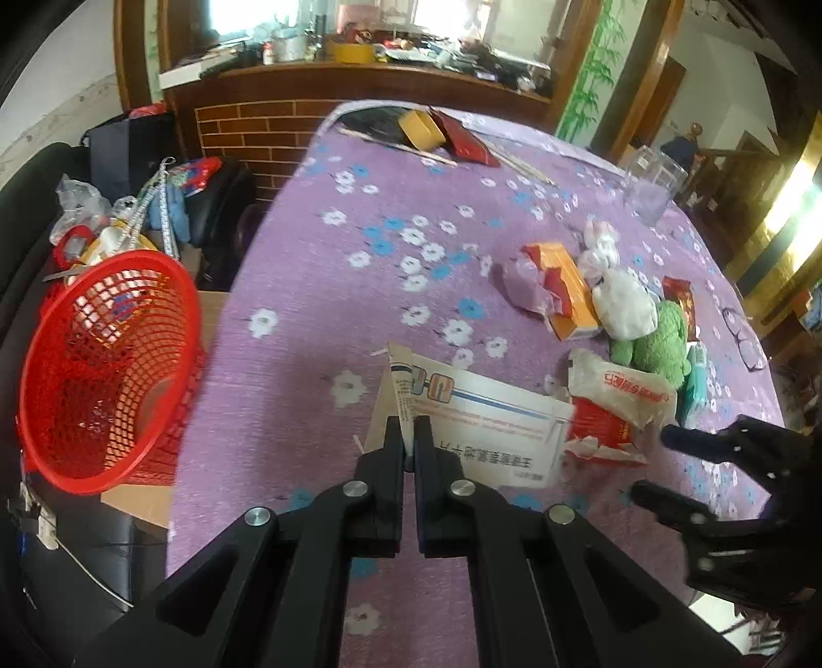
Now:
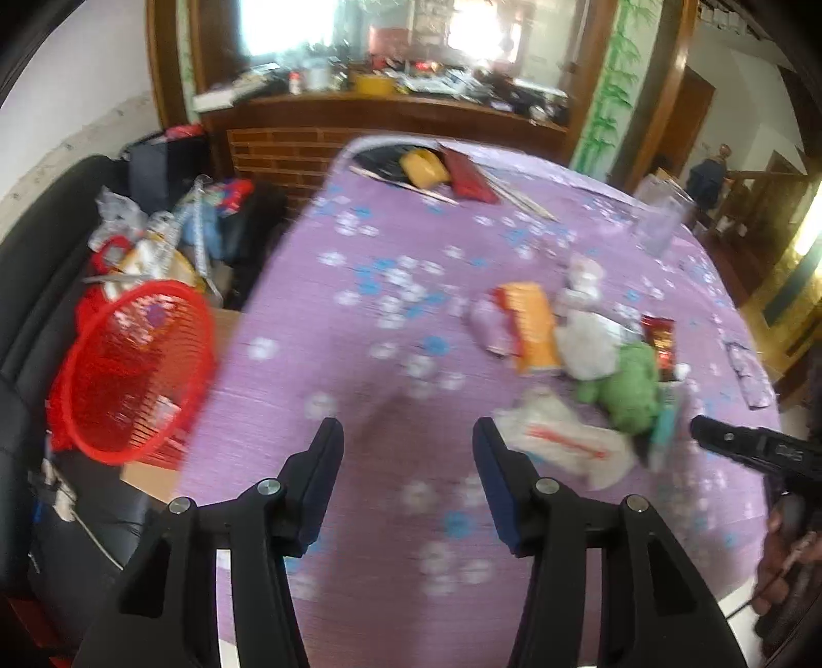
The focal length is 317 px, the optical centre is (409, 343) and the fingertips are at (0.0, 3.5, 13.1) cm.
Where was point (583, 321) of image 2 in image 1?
[621, 279]
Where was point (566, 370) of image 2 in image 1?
[607, 330]
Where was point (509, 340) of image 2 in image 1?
[555, 299]
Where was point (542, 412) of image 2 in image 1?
[608, 367]
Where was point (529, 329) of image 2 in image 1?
[569, 288]
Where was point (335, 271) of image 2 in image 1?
[340, 231]
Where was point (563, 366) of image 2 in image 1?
[603, 326]
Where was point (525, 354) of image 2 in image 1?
[571, 314]
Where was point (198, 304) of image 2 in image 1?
[179, 278]
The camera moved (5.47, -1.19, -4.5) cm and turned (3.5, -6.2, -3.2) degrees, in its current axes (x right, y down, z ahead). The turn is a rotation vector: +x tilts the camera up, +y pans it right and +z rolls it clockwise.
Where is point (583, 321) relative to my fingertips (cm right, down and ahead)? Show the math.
Same point in image 1: (621, 279)
Lens distortion: too large to triangulate
Depth by eye: about 25.4 cm
Right of the camera: about 15.8 cm
Down from the camera: about -1.9 cm
From the fingertips = (right, down, depth) - fingertips = (15.8, -1.9, 25.4) - (0.0, 3.5, 13.1) = (15.8, -5.4, 12.3) cm
Would closing now pinch that exact spot? no
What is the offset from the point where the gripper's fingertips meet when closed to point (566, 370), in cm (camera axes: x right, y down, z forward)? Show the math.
Same point in image 1: (607, 330)
Lens distortion: too large to triangulate
Depth by eye: about 26.5 cm
Right of the camera: about 14.5 cm
Down from the camera: about 2.5 cm
From the fingertips = (right, down, depth) - fingertips = (14.5, 2.5, 26.5) - (0.0, 3.5, 13.1) = (14.5, -1.0, 13.4) cm
Would closing now pinch that exact spot? no
